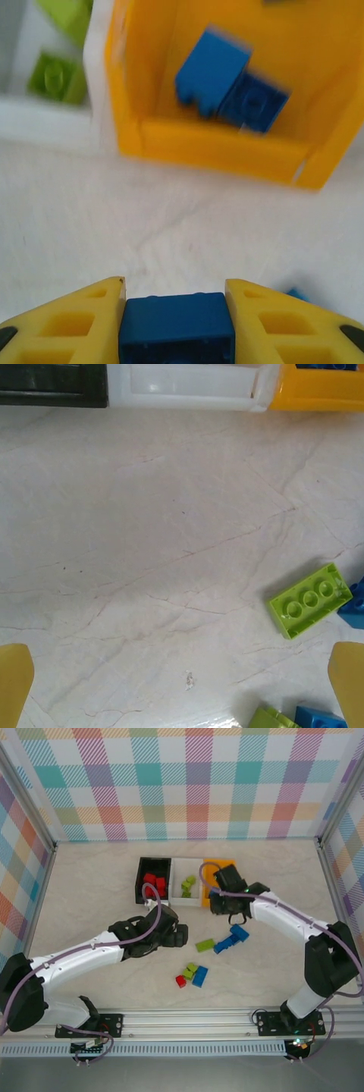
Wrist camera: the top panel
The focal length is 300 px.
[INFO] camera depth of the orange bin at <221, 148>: 6.5 in.
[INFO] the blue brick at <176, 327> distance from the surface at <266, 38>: 7.7 in.
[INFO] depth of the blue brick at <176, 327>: 3.0 in.
